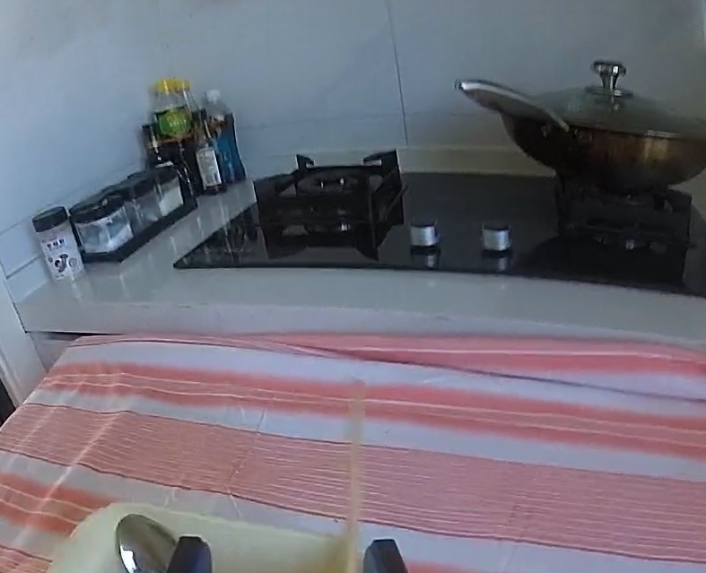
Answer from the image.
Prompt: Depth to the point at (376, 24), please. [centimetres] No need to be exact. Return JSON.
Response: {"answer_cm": 97}

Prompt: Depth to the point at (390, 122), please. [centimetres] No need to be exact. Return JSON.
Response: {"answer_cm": 105}

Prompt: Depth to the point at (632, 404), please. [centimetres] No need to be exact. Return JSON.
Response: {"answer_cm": 46}

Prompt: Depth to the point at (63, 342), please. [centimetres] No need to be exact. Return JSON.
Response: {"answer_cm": 74}

